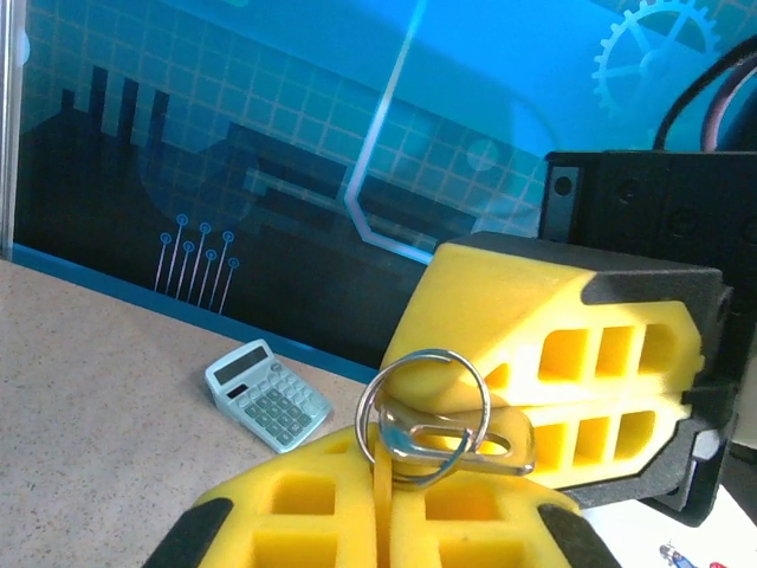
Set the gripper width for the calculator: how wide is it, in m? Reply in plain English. Looks like 0.146 meters.
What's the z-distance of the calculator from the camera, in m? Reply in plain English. 0.580 meters.
